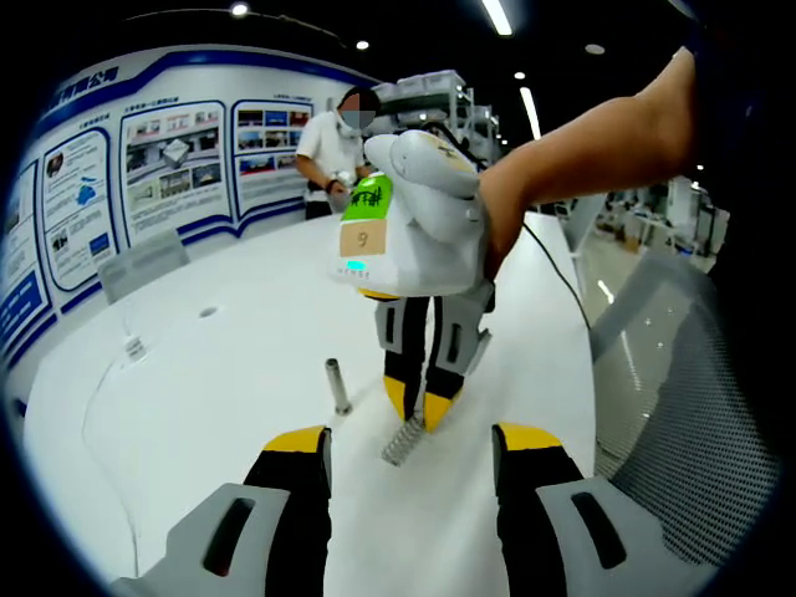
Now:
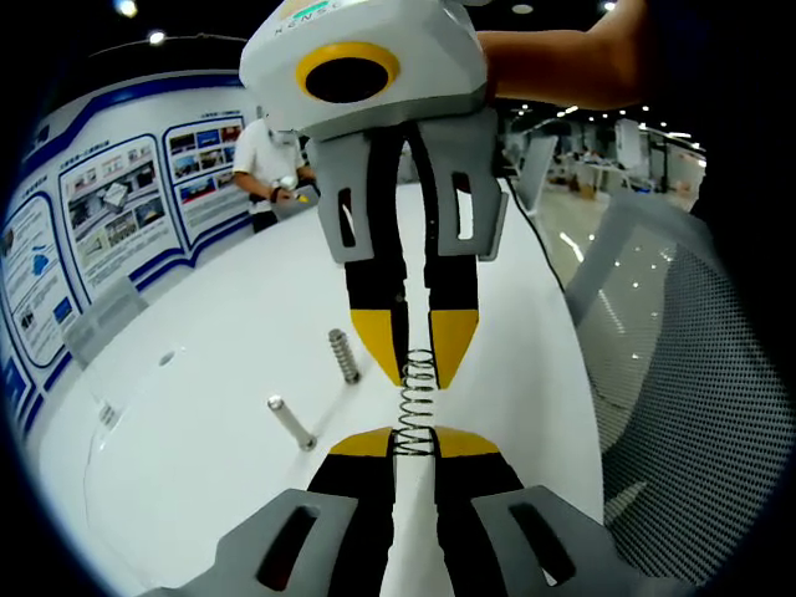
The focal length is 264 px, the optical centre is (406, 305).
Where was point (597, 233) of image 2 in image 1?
[626, 283]
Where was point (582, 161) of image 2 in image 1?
[632, 211]
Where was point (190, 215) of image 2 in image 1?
[245, 188]
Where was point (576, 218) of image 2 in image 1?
[616, 267]
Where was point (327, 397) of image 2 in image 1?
[369, 375]
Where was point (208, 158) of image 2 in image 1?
[273, 137]
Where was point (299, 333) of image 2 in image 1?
[347, 317]
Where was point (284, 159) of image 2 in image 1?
[346, 154]
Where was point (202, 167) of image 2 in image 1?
[265, 144]
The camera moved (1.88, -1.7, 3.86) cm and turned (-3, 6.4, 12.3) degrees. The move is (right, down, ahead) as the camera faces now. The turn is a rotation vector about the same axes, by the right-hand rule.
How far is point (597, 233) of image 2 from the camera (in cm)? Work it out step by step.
In image 1: (626, 283)
Lens distortion: too large to triangulate
Estimated depth ≈ 25.6 cm
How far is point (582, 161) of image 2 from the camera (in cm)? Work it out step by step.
In image 1: (632, 211)
Lens distortion: too large to triangulate
Estimated depth ≈ 412.9 cm
